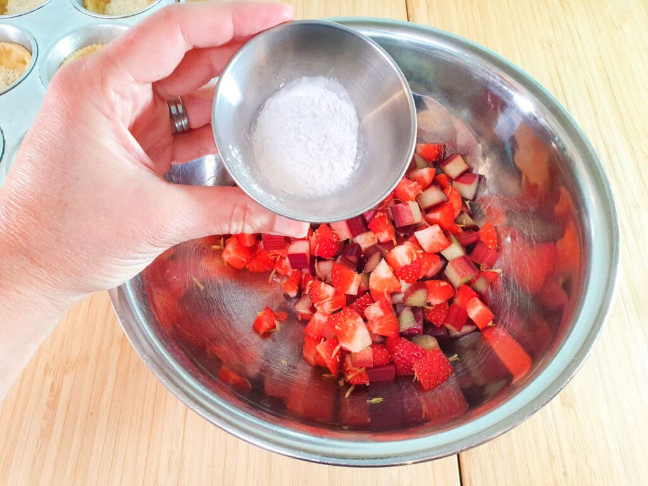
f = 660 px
Query: depth check: the large stainless steel mixing bowl at pixel <531, 311> vs pixel <156, 60>, which is farther
Result: large stainless steel mixing bowl at pixel <531, 311>
Query: Along the viewing direction, how far away is pixel <454, 79>? Give it in m. Leave out the unit.
Result: 0.360
Query: I'd like the distance from the camera to the red strawberry piece at pixel <350, 330>. Give it in m. Leave out the unit.
Result: 0.331
Query: Is the distance from the camera to pixel <207, 404> greater than the distance to pixel <462, 79>? (Y/N)
Result: N.
Query: Q: distance between the large stainless steel mixing bowl at pixel <531, 311> and the red strawberry piece at pixel <350, 330>? Give it in m. Leave out the unit.
Result: 0.090
